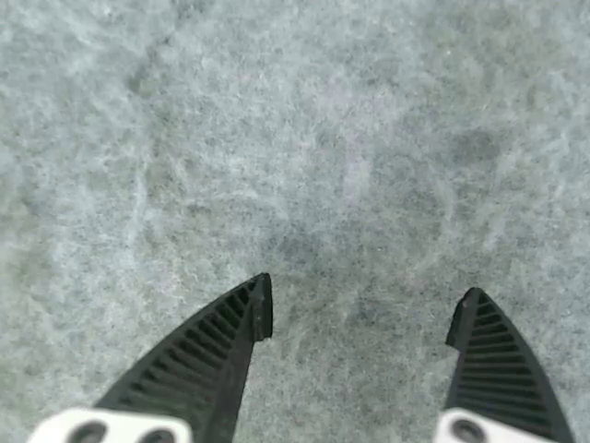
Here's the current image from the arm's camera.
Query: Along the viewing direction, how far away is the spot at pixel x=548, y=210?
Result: 15.1 cm.
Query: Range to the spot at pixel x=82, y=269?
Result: 13.8 cm.
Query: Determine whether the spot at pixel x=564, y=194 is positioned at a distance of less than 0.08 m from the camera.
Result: Nope.
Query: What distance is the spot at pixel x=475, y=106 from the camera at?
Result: 14.7 cm.
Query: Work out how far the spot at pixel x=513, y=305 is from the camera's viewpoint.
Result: 15.1 cm.
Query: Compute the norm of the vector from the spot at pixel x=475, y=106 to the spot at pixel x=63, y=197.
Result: 14.2 cm.
